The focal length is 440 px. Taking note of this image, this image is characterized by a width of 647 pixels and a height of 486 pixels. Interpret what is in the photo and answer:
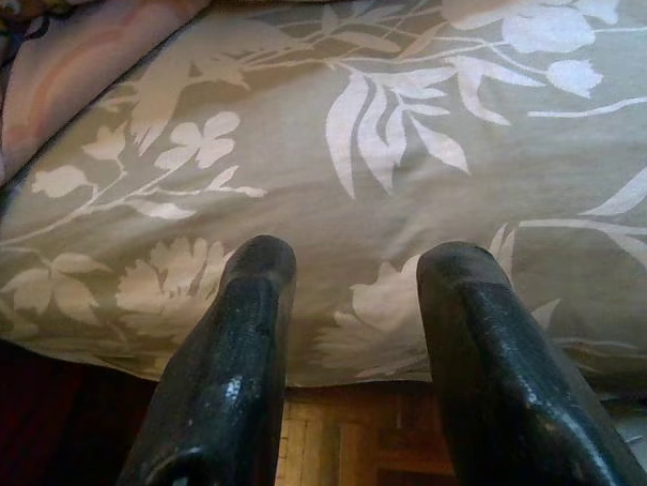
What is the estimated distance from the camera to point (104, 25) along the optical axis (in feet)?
0.971

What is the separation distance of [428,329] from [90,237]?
25.0 cm

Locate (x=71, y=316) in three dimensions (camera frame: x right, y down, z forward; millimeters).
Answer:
(-174, 50, 294)

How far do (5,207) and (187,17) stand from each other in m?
0.181

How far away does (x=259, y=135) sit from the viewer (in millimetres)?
269

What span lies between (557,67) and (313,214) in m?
0.165

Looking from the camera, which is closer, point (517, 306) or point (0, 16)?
point (517, 306)

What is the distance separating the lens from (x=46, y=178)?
0.287 metres

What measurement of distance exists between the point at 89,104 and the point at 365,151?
0.660 ft

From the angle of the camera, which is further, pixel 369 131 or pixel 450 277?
pixel 369 131

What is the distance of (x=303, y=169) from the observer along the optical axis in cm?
25.5

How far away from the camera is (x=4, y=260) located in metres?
0.289

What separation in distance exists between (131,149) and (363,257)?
0.169m

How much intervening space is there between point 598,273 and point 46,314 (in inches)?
13.53

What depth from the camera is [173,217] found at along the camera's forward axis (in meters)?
0.265

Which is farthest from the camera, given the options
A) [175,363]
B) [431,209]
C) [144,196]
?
[144,196]

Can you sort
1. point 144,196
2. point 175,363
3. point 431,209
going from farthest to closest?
point 144,196 → point 431,209 → point 175,363

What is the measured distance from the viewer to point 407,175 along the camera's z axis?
0.244 metres

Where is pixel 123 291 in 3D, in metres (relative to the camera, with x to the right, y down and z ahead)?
(-0.130, 0.031, 0.278)

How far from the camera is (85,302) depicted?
0.938 feet

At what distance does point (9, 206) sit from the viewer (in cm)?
28.7

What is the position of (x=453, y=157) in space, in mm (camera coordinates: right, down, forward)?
(73, -48, 241)

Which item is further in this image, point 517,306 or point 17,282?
point 17,282
